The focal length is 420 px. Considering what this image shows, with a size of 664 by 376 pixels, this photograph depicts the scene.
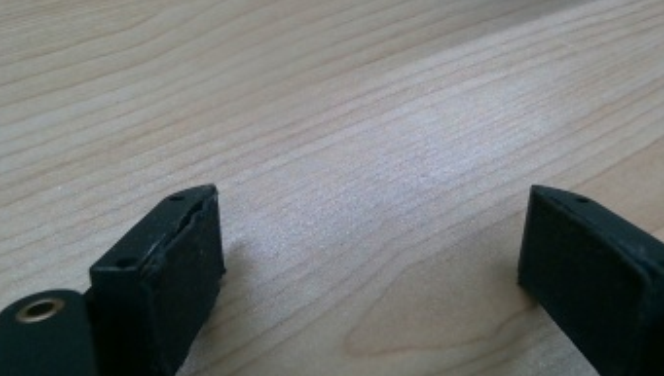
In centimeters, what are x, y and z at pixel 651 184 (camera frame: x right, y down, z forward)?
(8.8, -0.1, 11.6)

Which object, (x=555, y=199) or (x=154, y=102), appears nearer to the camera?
(x=555, y=199)

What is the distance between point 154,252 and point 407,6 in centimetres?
12.7

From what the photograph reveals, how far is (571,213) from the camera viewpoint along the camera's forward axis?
73 mm

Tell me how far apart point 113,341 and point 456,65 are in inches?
4.80

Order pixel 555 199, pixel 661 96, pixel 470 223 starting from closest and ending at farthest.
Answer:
pixel 555 199 → pixel 470 223 → pixel 661 96

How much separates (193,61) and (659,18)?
16.3 centimetres

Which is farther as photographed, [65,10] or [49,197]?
[65,10]

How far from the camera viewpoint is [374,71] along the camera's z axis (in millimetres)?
135

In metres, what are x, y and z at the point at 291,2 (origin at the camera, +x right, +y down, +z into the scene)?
(-0.015, -0.067, 0.151)

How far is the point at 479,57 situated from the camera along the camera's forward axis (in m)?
0.139

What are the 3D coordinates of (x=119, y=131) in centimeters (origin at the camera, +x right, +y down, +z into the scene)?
(-6.3, -1.7, 12.3)

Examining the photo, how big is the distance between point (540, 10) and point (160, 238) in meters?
0.150

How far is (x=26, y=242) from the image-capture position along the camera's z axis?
10.6 cm

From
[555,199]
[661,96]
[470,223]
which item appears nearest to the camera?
[555,199]

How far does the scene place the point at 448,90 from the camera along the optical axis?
0.132m

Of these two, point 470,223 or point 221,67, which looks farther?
point 221,67

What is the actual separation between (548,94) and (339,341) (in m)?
0.099

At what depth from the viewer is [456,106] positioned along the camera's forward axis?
128 mm

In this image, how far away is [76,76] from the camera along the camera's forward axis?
0.438 ft

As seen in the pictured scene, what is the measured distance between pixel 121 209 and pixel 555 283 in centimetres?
10.3

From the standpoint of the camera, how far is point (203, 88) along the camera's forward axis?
0.430ft

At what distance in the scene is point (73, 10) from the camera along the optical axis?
0.149m
